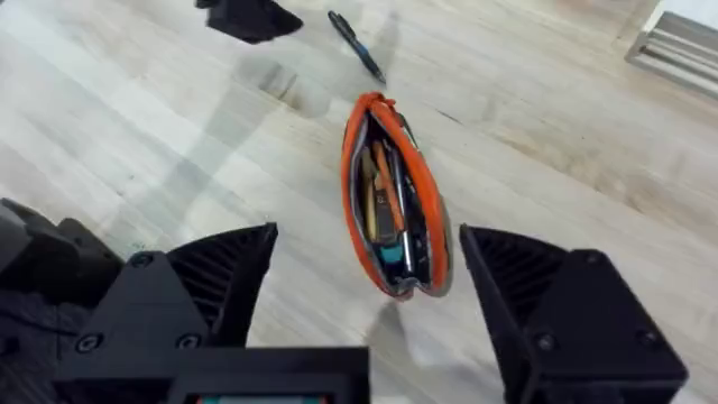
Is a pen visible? Yes.
